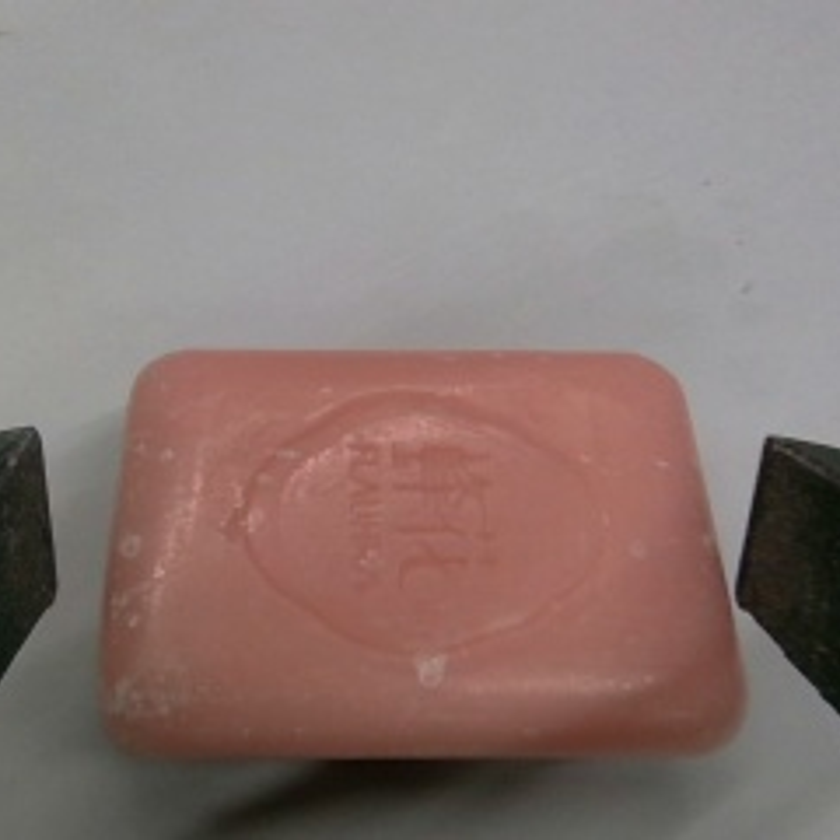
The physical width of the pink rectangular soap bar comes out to 0.049 meters.
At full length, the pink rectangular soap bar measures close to 0.073 meters.
